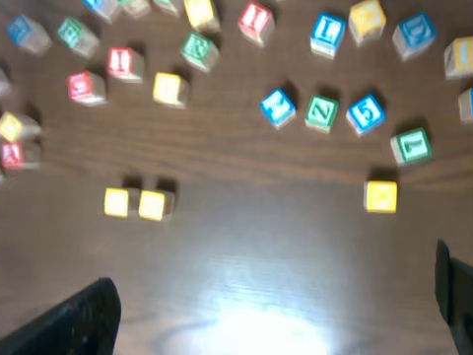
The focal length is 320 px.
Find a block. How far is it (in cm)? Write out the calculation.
Location: (465, 55)
Endpoints: (465, 38), (467, 76)
Size in pixels = sqrt((467 - 465)^2 + (76 - 38)^2) = 38 px
Actual size ≈ 4.0 cm
Depth = focal length * actual size / size in pixels = 320 * 4.0 / 38 = 33.7 cm
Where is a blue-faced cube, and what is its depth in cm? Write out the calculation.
Location: (327, 34)
Endpoints: (312, 30), (341, 40)
Size in pixels = sqrt((341 - 312)^2 + (40 - 30)^2) = 31 px
Actual size ≈ 3.4 cm
Depth = focal length * actual size / size in pixels = 320 * 3.4 / 31 = 35.1 cm
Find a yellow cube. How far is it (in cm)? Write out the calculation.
Location: (380, 190)
Endpoints: (365, 197), (396, 197)
Size in pixels = 396 - 365 = 31 px
Actual size ≈ 3.3 cm
Depth = focal length * actual size / size in pixels = 320 * 3.3 / 31 = 34.1 cm
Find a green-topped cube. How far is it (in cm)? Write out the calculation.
Location: (323, 106)
Endpoints: (316, 128), (326, 97)
Size in pixels = sqrt((326 - 316)^2 + (128 - 97)^2) = 33 px
Actual size ≈ 3.6 cm
Depth = focal length * actual size / size in pixels = 320 * 3.6 / 33 = 34.9 cm
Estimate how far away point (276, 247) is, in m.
0.393
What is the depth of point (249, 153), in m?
0.397
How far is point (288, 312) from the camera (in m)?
0.391
